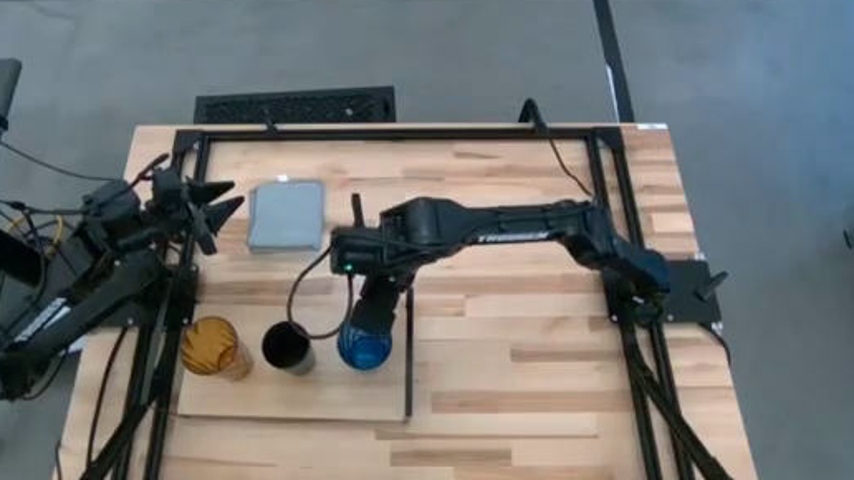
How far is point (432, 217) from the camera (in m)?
0.640
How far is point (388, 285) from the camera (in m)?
0.775
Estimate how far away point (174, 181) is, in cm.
79.7
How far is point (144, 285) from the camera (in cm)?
89.7
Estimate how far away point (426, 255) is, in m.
0.639
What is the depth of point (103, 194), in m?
0.744
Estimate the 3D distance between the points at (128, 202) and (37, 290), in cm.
20.4
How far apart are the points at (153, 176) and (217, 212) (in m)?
0.111
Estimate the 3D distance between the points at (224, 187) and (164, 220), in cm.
11.9
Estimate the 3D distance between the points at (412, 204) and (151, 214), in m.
0.431
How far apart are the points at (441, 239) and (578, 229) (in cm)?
17.7
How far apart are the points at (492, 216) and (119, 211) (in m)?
0.510
